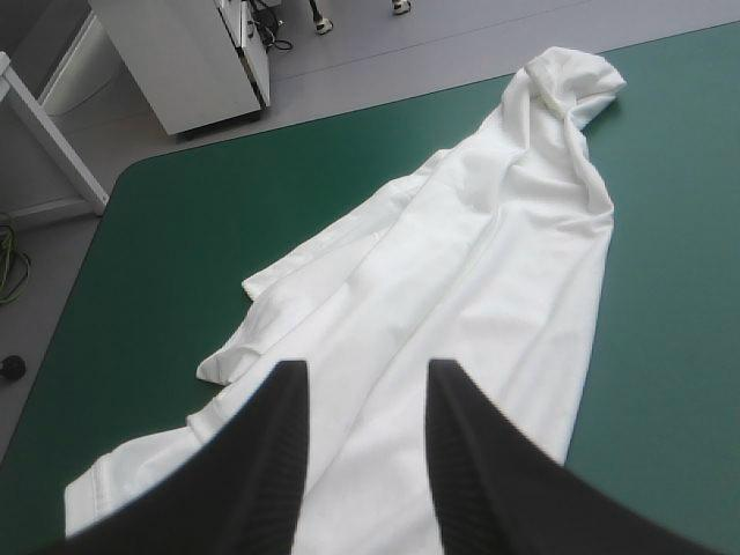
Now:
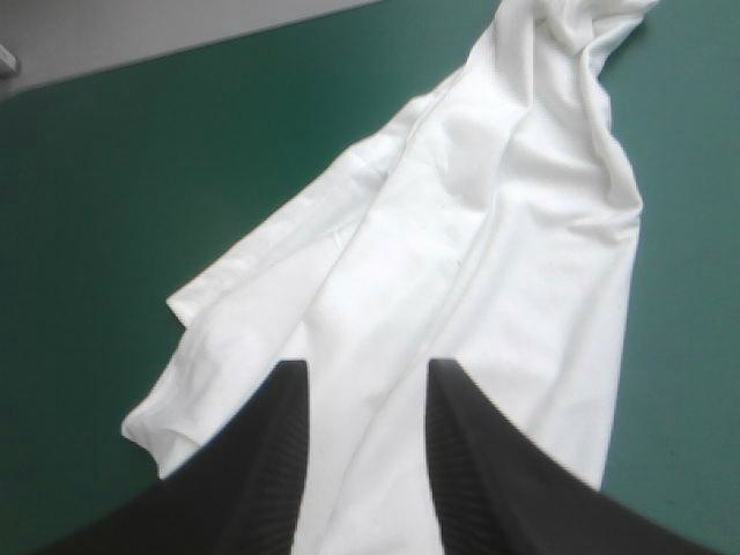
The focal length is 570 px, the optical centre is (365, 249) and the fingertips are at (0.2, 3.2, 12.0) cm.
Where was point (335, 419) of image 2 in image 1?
[365, 342]
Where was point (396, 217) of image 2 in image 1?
[421, 218]
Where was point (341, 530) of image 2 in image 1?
[365, 430]
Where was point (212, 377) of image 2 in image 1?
[273, 318]
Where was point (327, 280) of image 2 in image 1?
[365, 254]
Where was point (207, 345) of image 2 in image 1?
[270, 304]
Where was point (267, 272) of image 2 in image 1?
[319, 259]
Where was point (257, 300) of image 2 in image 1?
[310, 275]
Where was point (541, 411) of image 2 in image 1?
[532, 344]
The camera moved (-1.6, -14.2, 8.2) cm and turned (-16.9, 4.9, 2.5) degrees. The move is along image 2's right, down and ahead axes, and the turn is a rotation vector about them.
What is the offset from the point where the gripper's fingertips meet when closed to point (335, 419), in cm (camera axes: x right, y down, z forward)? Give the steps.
In image 1: (365, 342)
Lens distortion: small
With the camera's turn undone = (365, 342) rotated by (16.9, -4.9, -2.5) degrees = (316, 174)
Disparity in y = 174 - 419 = -245 px
Pixels from centre = 174 - 249 = -75 px
Depth = (focal length * move down - pixels from centre * move ahead) / disparity = (570 * (-14.2) - (-75) * 8.2) / (-245) = (-8094 - (-615)) / (-245) = -7479 / (-245) = 30.5 cm
Right of the camera = (x - centre x) * depth / focal length = (335 - 365) * 30.5 / 570 = -1.6 cm
Down from the camera = (y - centre y) * depth / focal length = (419 - 249) * 30.5 / 570 = 9.1 cm
From the fingertips = (right, down, depth) - fingertips = (-1.6, 9.1, 30.5) - (0.2, 3.2, 12.0) = (-1.8, 5.9, 18.5) cm
Between the fingers? no
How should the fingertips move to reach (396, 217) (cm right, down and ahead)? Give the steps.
In image 1: (421, 218)
Lens distortion: small
With the camera's turn undone = (421, 218) rotated by (16.9, -4.9, -2.5) degrees = (368, 40)
Disparity in y = 40 - 217 = -177 px
Pixels from centre = 40 - 249 = -209 px
Depth = (focal length * move down - pixels from centre * move ahead) / disparity = (570 * (-14.2) - (-209) * 8.2) / (-177) = (-8094 - (-1713.8)) / (-177) = -6380.2 / (-177) = 36.0 cm
Right of the camera = (x - centre x) * depth / focal length = (396 - 365) * 36.0 / 570 = 2.0 cm
Down from the camera = (y - centre y) * depth / focal length = (217 - 249) * 36.0 / 570 = -2.0 cm
From the fingertips = (right, down, depth) - fingertips = (2.0, -2.0, 36.0) - (0.2, 3.2, 12.0) = (1.8, -5.2, 24.0) cm
Between the fingers? no
